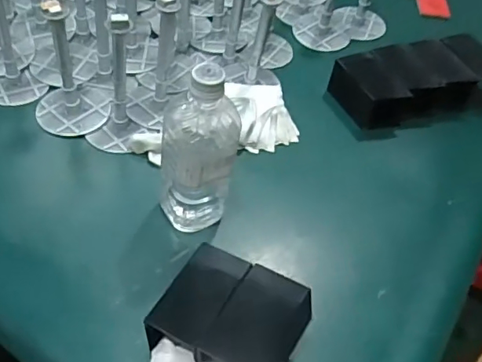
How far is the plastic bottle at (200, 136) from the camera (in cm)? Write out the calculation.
Endpoints: (210, 61), (188, 232)
Physical size ≈ 17.2 cm
Size in pixels = √((210 - 188)² + (232 - 61)²) = 172 px
Focal length ≈ 510 px
Distance from the camera = focal length · physical size / size in pixels = 510 · 17.2 / 172 = 51.0 cm
